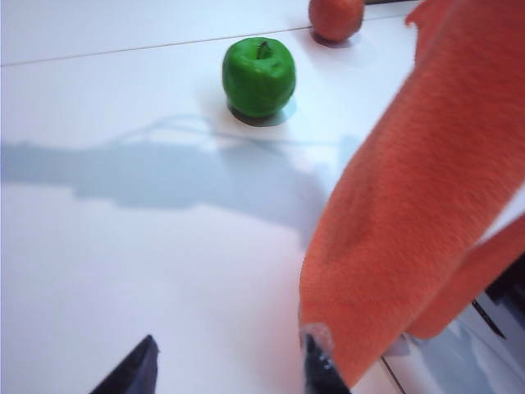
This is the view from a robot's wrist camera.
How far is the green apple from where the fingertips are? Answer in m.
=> 0.317
